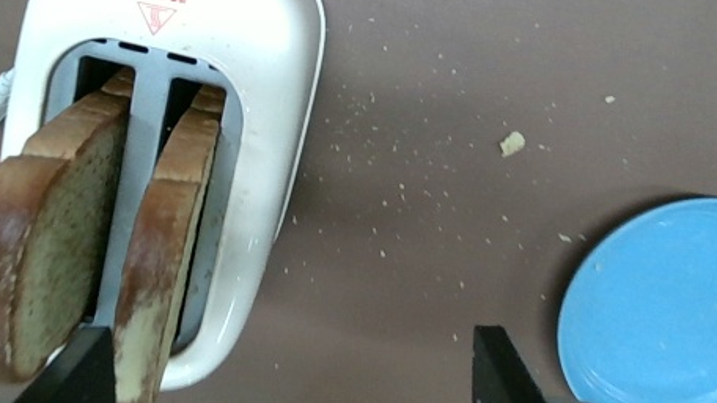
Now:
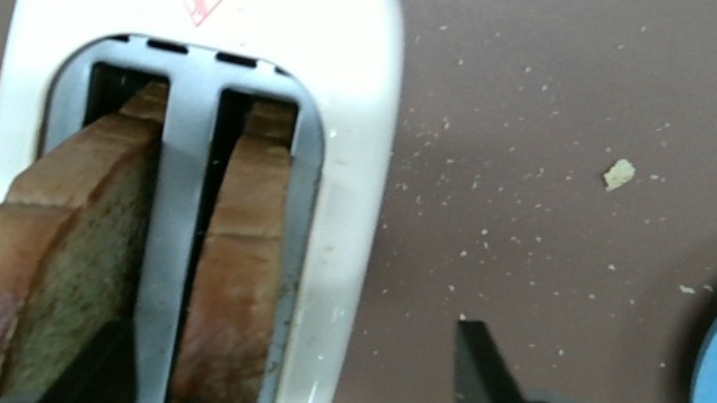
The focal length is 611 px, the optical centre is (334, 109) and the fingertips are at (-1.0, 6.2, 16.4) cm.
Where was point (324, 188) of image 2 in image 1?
[242, 150]
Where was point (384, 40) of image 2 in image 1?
[288, 47]
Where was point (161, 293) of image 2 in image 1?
[128, 219]
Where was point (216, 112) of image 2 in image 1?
[167, 94]
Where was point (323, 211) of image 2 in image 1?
[240, 166]
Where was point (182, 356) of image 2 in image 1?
[130, 251]
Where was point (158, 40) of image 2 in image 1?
[126, 42]
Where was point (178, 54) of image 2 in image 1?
[141, 52]
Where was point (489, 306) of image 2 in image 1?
[404, 246]
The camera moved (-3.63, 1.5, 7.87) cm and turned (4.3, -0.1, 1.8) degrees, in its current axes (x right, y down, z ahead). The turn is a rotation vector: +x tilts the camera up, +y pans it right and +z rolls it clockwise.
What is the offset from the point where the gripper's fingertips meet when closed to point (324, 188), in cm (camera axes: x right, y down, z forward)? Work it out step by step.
Same point in image 1: (242, 150)
Lens distortion: small
Corrected for the turn = (242, 150) rotated by (-4.3, 0.1, -1.8) degrees = (244, 199)
Parallax in x = 244 − 324 = -80 px
Pixels from centre = 244 − 334 = -90 px
Depth = (focal length × move right − pixels from centre × move ahead) / parallax = (611 × (-3.63) − (-90) × 7.87) / (-80) = (-2217.93 − (-708.3)) / (-80) = -1509.63 / (-80) = 18.9 cm
Right of the camera = (x − centre x) × depth / focal length = (324 − 334) × 18.9 / 611 = -0.3 cm
Down from the camera = (y − centre y) × depth / focal length = (188 − 109) × 18.9 / 611 = 2.4 cm
Offset = (right, down, depth) − fingertips = (-0.3, 2.4, 18.9) − (-1.0, 6.2, 16.4) = (0.7, -3.8, 2.5) cm
If I closed now, would that point be between the fingertips? no
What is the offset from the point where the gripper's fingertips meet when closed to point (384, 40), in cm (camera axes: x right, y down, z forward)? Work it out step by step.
Same point in image 1: (288, 47)
Lens distortion: small
Corrected for the turn = (288, 47) rotated by (-4.3, 0.1, -1.8) degrees = (288, 95)
Parallax in x = 288 − 384 = -96 px
Pixels from centre = 288 − 334 = -46 px
Depth = (focal length × move right − pixels from centre × move ahead) / parallax = (611 × (-3.63) − (-46) × 7.87) / (-96) = (-2217.93 − (-362.02)) / (-96) = -1855.91 / (-96) = 19.3 cm
Right of the camera = (x − centre x) × depth / focal length = (384 − 334) × 19.3 / 611 = 1.6 cm
Down from the camera = (y − centre y) × depth / focal length = (40 − 109) × 19.3 / 611 = -2.2 cm
Offset = (right, down, depth) − fingertips = (1.6, -2.2, 19.3) − (-1.0, 6.2, 16.4) = (2.6, -8.4, 2.9) cm
If I closed now, would that point be between the fingertips? no
